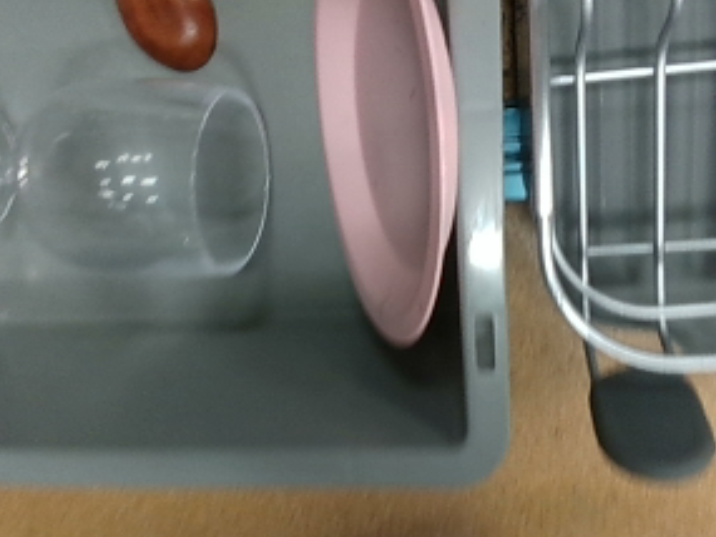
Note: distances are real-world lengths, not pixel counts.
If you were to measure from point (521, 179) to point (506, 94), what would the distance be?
0.132ft

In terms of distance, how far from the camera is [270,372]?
34.7cm

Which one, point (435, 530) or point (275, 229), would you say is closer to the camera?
point (275, 229)

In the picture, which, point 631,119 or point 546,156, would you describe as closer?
point 546,156

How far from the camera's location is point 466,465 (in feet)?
0.908

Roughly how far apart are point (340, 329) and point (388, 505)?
15.7 cm

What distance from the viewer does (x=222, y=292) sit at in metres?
0.404

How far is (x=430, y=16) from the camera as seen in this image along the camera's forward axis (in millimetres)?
219

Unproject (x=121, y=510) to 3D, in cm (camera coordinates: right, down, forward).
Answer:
(-15.5, 16.0, 51.5)

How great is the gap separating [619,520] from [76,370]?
320 mm

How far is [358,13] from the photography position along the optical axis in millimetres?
322

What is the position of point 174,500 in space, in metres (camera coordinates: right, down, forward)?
(-0.119, 0.151, 0.506)

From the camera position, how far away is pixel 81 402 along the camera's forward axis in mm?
339

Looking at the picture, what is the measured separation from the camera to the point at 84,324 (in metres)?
0.420

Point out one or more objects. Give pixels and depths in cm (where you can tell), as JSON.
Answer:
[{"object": "reddish-brown spoon", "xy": [164, 11], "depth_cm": 35.3}, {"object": "pink plate", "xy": [390, 141], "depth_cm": 31.3}, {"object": "clear drinking glass", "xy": [144, 179]}]

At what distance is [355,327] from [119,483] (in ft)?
0.435

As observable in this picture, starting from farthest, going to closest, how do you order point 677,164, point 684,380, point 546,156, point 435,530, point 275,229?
point 435,530 → point 275,229 → point 677,164 → point 684,380 → point 546,156

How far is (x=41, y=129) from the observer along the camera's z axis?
1.068 feet
